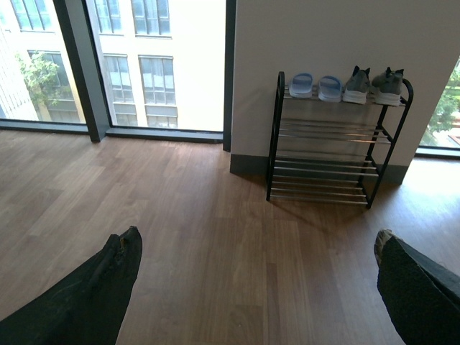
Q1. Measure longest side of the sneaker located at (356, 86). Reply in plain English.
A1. About 12.1 centimetres.

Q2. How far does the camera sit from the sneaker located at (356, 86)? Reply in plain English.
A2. It's roughly 105.9 centimetres from the lens.

